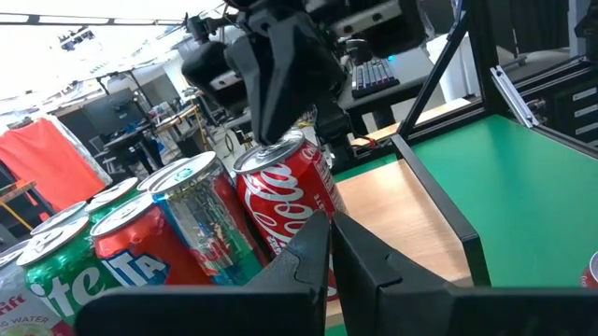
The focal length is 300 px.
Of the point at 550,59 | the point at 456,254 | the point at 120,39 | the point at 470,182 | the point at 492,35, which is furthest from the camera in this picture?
the point at 120,39

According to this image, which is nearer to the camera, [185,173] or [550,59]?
[185,173]

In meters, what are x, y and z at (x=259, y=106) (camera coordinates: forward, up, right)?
(0.197, 0.042, -0.028)

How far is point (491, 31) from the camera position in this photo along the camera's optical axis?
609mm

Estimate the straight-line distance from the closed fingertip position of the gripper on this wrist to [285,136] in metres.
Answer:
0.109

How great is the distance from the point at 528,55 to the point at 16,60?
6243mm

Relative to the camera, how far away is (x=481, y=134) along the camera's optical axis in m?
0.632

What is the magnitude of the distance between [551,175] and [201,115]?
16.045ft

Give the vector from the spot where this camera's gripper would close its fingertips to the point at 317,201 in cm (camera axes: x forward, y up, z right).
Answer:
(7.7, 0.0, -0.1)

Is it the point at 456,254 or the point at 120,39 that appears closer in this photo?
the point at 456,254

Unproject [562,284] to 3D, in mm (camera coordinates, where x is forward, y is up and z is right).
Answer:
(316, -120, 276)

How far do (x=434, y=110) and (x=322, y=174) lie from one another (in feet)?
2.423

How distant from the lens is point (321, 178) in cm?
18.9

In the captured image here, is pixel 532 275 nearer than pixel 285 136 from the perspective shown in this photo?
No

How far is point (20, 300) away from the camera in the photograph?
0.240m

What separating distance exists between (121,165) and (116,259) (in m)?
4.625

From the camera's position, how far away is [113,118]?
12.930ft

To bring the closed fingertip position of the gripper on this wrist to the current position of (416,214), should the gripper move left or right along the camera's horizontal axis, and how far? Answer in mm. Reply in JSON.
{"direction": "right", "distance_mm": 95}

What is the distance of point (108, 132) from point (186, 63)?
444.8 cm

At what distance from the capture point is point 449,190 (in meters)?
0.521

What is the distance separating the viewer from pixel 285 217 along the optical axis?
187 millimetres

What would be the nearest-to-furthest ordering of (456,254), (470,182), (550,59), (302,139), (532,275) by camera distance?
(302,139), (456,254), (532,275), (470,182), (550,59)

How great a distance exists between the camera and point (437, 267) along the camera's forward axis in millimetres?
216

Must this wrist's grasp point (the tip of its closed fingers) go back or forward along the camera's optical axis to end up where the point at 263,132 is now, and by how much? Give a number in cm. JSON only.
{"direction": "forward", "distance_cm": 7.9}

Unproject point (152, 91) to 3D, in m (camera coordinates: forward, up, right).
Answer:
(4.765, 1.268, -2.360)

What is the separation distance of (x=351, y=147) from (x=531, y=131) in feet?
1.199

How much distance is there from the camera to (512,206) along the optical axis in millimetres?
433
